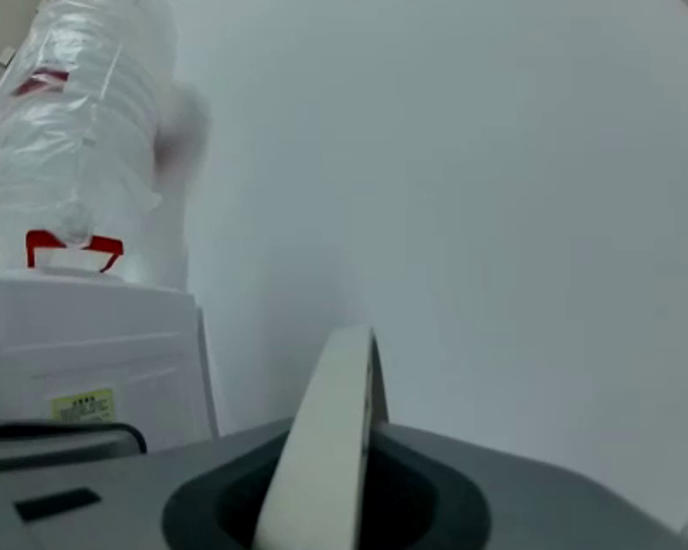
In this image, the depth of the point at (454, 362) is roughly 24 cm.
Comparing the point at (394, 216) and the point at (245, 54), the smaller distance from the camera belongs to the point at (394, 216).
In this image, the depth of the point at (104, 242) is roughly 22 cm.
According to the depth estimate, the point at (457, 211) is 26 cm from the camera.
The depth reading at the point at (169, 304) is 26 cm.
